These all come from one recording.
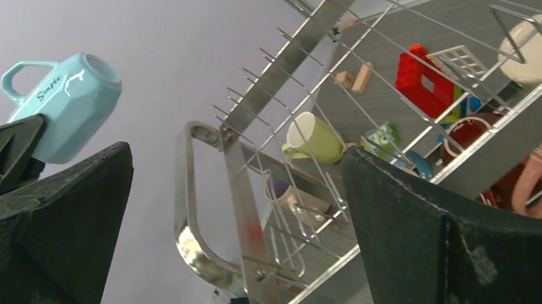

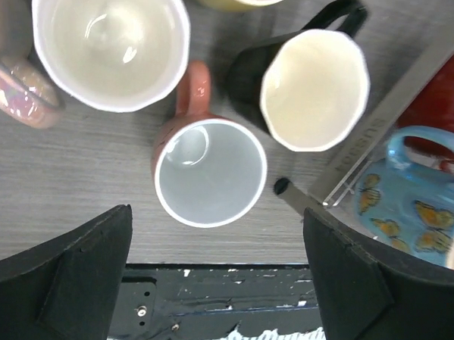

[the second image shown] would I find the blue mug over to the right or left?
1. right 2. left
1
